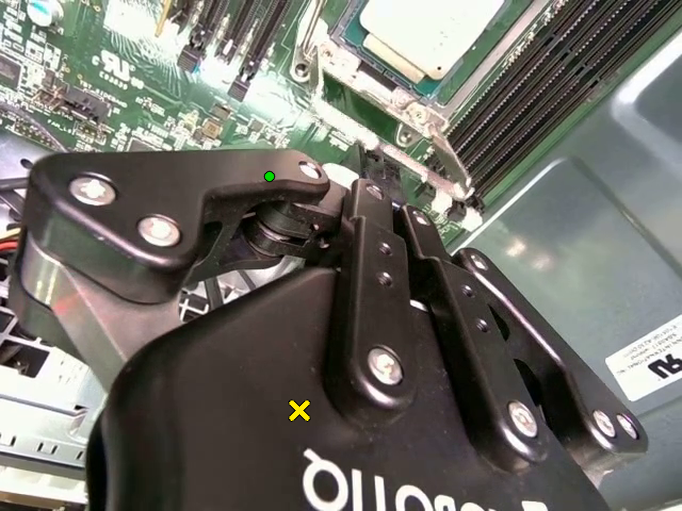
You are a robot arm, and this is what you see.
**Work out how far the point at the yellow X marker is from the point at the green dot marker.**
It's about 6.2 cm.

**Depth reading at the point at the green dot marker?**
Close to 10.6 cm.

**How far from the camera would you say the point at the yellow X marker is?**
Approximately 6.3 cm.

